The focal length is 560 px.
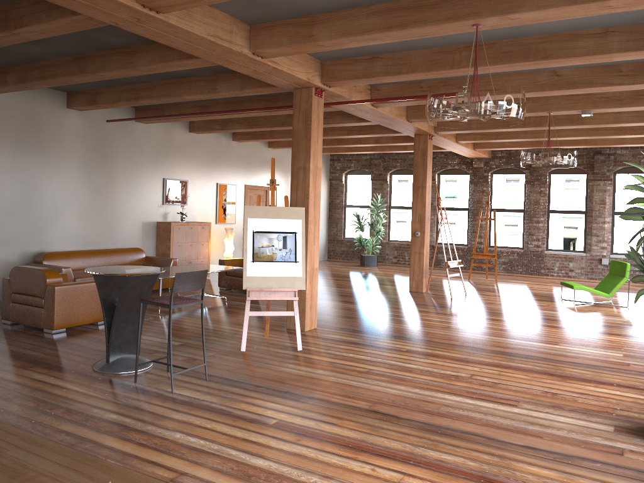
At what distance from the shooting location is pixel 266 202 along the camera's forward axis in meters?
14.5

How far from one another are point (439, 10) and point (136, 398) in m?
4.02

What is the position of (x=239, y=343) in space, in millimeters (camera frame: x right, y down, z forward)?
(-933, 1447, 6332)

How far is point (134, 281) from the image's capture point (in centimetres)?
508

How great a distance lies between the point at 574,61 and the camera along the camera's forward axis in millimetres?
5651

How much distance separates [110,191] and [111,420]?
6.98 metres

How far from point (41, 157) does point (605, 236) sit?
12.4 meters

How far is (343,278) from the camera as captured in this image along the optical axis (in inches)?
500

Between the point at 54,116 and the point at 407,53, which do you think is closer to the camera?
the point at 407,53

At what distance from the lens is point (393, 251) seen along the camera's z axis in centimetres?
1635

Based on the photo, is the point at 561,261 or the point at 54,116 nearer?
the point at 54,116

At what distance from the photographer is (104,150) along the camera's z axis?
33.1 ft

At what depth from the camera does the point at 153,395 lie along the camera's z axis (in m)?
4.50

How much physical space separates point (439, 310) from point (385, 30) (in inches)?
207

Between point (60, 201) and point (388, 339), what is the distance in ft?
19.9

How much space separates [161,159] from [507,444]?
30.1 feet

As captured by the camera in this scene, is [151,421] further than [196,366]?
No

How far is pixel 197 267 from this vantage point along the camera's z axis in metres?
8.92

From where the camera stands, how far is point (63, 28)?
510 cm

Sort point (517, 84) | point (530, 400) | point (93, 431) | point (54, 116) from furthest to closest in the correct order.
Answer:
point (54, 116)
point (517, 84)
point (530, 400)
point (93, 431)

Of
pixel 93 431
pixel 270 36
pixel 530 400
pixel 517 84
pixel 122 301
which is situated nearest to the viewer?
pixel 93 431

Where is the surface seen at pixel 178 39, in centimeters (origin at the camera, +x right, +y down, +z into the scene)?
(-134, -164, 519)

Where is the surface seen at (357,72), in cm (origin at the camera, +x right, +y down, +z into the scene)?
(43, -173, 669)
